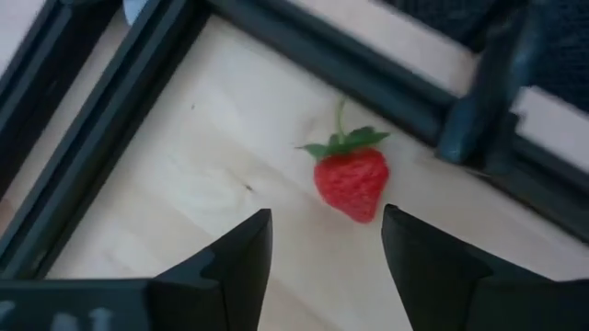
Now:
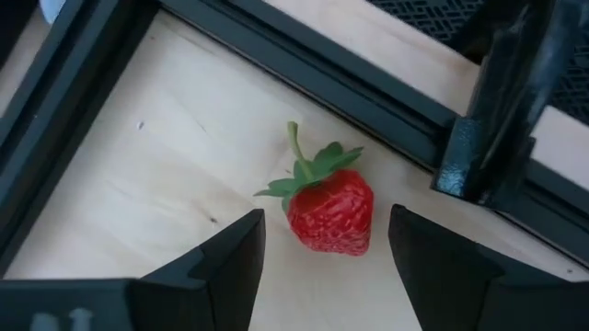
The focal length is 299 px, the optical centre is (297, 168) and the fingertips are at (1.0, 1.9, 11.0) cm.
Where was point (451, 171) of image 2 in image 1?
[450, 143]
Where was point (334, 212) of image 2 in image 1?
[355, 173]
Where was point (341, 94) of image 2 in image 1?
[362, 82]
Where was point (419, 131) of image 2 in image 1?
[424, 112]
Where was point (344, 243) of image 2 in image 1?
[358, 202]
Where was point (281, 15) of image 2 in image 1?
[313, 16]
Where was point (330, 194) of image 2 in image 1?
[353, 160]
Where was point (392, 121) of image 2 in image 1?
[402, 103]
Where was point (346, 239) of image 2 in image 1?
[360, 199]
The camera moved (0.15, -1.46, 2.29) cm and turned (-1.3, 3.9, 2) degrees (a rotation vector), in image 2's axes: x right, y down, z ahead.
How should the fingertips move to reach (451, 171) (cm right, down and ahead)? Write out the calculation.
Same point in image 1: (450, 143)
Lens distortion: small
Without the rotation = (450, 143) rotated by (1.3, -3.9, -2) degrees = (424, 132)
Disparity in y = 132 - 171 = -39 px
Pixels from centre = 132 - 168 = -36 px
Depth = (focal length * move down - pixels from centre * move ahead) / disparity = (299 * (-1.46) - (-36) * 2.29) / (-39) = (-436.54 - (-82.44)) / (-39) = -354.1 / (-39) = 9.1 cm
Right of the camera = (x - centre x) * depth / focal length = (451 - 297) * 9.1 / 299 = 4.7 cm
Down from the camera = (y - centre y) * depth / focal length = (171 - 168) * 9.1 / 299 = 0.1 cm
From the fingertips = (right, down, depth) - fingertips = (4.7, 0.1, 9.1) - (1.0, 1.9, 11.0) = (3.7, -1.8, -1.9) cm
Is that point where the fingertips would close? no
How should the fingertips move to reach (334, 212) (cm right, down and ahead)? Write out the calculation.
Same point in image 1: (355, 173)
Lens distortion: small
Without the rotation = (355, 173) rotated by (1.3, -3.9, -2) degrees = (334, 165)
Disparity in y = 165 - 212 = -47 px
Pixels from centre = 165 - 168 = -3 px
Depth = (focal length * move down - pixels from centre * move ahead) / disparity = (299 * (-1.46) - (-3) * 2.29) / (-47) = (-436.54 - (-6.87)) / (-47) = -429.67 / (-47) = 9.1 cm
Right of the camera = (x - centre x) * depth / focal length = (334 - 297) * 9.1 / 299 = 1.1 cm
Down from the camera = (y - centre y) * depth / focal length = (212 - 168) * 9.1 / 299 = 1.3 cm
From the fingertips = (right, down, depth) - fingertips = (1.1, 1.3, 9.1) - (1.0, 1.9, 11.0) = (0.1, -0.6, -1.9) cm
Is that point where the fingertips would close? maybe
